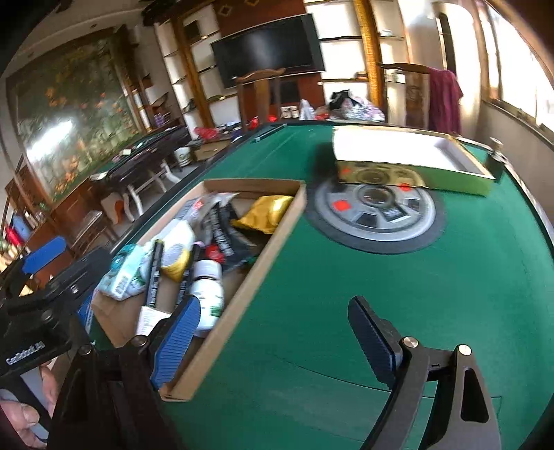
Query: i need the depth for the spot at pixel column 352, row 235
Result: Approximately 25 centimetres.
Query: Please tell me whether the spot at pixel column 402, row 198 or the spot at pixel column 91, row 218 is farther from the camera.
Result: The spot at pixel column 91, row 218.
Query: The spot at pixel column 171, row 141 vs the spot at pixel column 450, row 281: is the first one farther from the camera? Write 1 for yes and 0 for no.
Result: 1
